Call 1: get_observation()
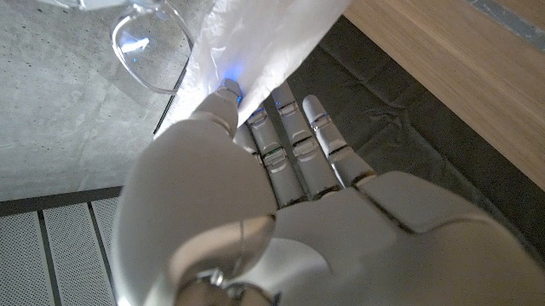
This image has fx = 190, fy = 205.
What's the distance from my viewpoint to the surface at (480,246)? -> 45 millimetres
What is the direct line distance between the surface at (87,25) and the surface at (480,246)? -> 983 millimetres
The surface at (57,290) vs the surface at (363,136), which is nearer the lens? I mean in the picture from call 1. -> the surface at (363,136)
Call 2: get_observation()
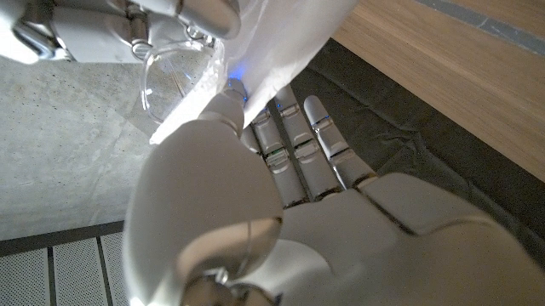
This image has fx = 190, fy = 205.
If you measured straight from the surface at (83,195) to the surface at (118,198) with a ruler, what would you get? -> 166 millimetres
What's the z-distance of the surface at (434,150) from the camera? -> 394 millimetres
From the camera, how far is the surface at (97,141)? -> 842 millimetres
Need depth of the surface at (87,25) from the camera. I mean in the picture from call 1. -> 637 millimetres
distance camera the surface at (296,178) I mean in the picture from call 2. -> 118 millimetres
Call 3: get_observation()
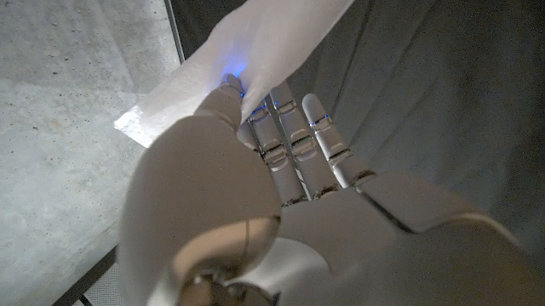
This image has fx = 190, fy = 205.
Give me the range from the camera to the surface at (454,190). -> 521 millimetres
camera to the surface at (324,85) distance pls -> 569 millimetres
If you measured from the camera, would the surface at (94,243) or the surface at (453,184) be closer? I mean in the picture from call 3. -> the surface at (453,184)
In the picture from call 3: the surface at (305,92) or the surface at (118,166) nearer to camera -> the surface at (305,92)
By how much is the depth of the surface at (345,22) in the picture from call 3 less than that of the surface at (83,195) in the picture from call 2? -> 520 millimetres
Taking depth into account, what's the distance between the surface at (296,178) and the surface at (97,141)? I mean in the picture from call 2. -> 1064 millimetres
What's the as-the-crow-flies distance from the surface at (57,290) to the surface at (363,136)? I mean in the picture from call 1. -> 1339 millimetres
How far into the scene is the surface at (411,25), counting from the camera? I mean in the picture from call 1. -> 300 millimetres
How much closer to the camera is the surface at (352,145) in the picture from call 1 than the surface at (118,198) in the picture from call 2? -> 636 millimetres
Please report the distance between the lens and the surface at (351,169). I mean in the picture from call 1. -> 109 millimetres
